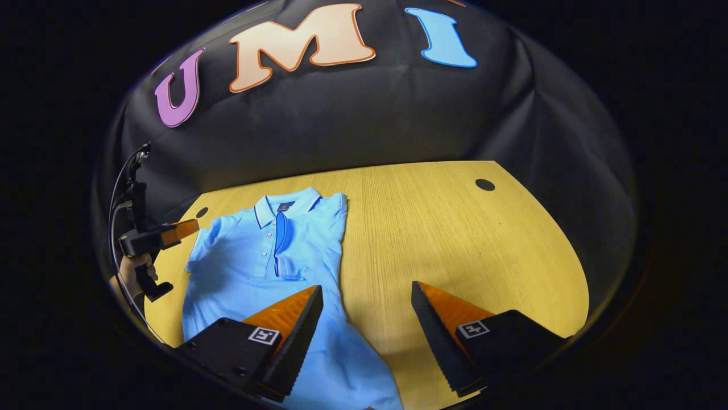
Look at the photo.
Q1. Assess if the surface at [374, 191] is at a larger distance from the camera than the surface at [235, 279].
A. No B. Yes
A1. B.

Q2. For this image, determine the depth of the surface at [328, 338].
A. 4.1 cm B. 8.5 cm C. 2.0 cm D. 17.7 cm
A2. D.

Q3. What's the range from the camera to the surface at [246, 98]?
A. 30.1 cm B. 20.2 cm C. 45.0 cm
A3. A.

Q4. Please tell me whether the surface at [484, 154] or the surface at [492, 99] is farther from the camera.
A. the surface at [484, 154] B. the surface at [492, 99]
A4. A.

Q5. I want to know how far the surface at [352, 315] is from the camera.
A. 7.7 cm B. 12.7 cm C. 20.8 cm D. 34.2 cm
A5. C.

